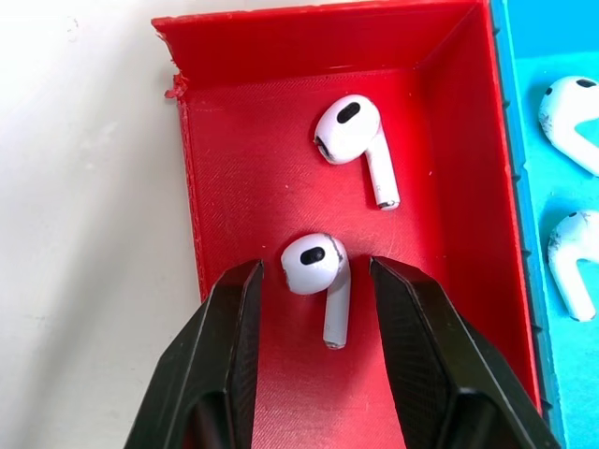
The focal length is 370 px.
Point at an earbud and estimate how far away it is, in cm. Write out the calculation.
Location: (314, 261)
Opposite edges: (307, 236), (339, 348)
Size in the image = sqrt((339 - 307)**2 + (348 - 236)**2) = 116 px
Real size ~ 3.4 cm
Distance = focal length * real size / size in the image = 370 * 3.4 / 116 = 10.8 cm
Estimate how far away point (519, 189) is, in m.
0.086
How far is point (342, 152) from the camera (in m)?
0.101
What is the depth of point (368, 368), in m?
0.109
